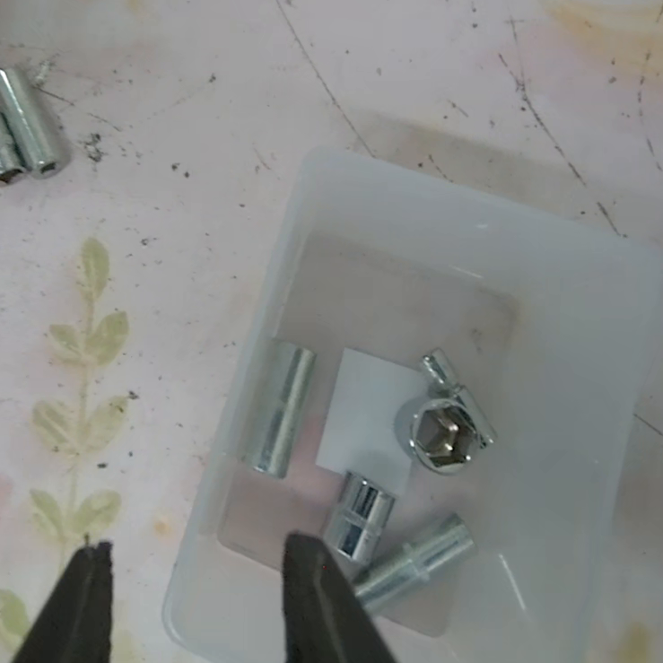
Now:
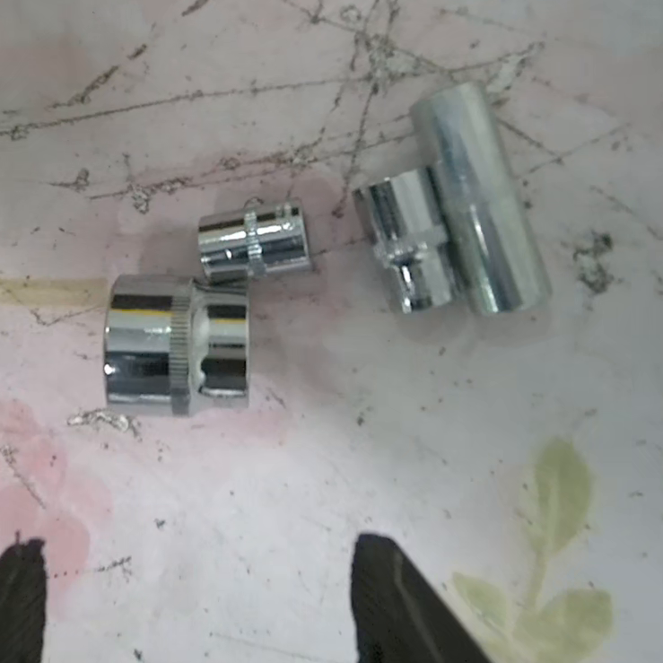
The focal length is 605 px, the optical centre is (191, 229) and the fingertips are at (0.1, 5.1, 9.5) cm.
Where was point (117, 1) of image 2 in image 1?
out of view
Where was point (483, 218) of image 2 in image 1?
[23, 126]
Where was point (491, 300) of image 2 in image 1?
[37, 166]
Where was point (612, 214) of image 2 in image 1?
[98, 124]
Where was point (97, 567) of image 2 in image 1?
out of view
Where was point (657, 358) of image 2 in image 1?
[127, 186]
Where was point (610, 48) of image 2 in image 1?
[86, 51]
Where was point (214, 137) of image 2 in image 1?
out of view
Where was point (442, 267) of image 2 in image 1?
[11, 154]
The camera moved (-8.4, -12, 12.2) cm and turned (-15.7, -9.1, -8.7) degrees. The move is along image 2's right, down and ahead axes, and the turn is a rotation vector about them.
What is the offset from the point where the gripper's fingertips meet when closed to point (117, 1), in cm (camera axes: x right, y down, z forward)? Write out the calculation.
In image 1: out of view, so can't triangulate
Depth ≈ 16.5 cm
Right of the camera ≈ -2.0 cm
Down from the camera ≈ -5.8 cm
From the fingertips = (right, down, depth) − fingertips = (-2.0, -5.8, 16.5) − (0.1, 5.1, 9.5) = (-2.1, -10.9, 7.0) cm
Between the fingers? no
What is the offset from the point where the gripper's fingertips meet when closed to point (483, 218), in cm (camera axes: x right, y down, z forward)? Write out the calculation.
In image 1: (23, 126)
Lens distortion: small
Corrected for the turn = (23, 126) rotated by (15.7, 9.1, 8.7) degrees = (144, -71)
Disparity in x = 144 − 483 = -339 px
Pixels from centre = 144 − 191 = -47 px
Depth = (focal length × move right − pixels from centre × move ahead) ÷ disparity = (605 × (-8.4) − (-47) × 12.2) ÷ (-339) = (-5082 − (-573.4)) ÷ (-339) = -4508.6 ÷ (-339) = 13.3 cm
Right of the camera = (x − centre x) × depth ÷ focal length = (483 − 191) × 13.3 ÷ 605 = 6.4 cm
Down from the camera = (y − centre y) × depth ÷ focal length = (218 − 229) × 13.3 ÷ 605 = -0.2 cm
From the fingertips = (right, down, depth) − fingertips = (6.4, -0.2, 13.3) − (0.1, 5.1, 9.5) = (6.3, -5.3, 3.8) cm
Between the fingers? no
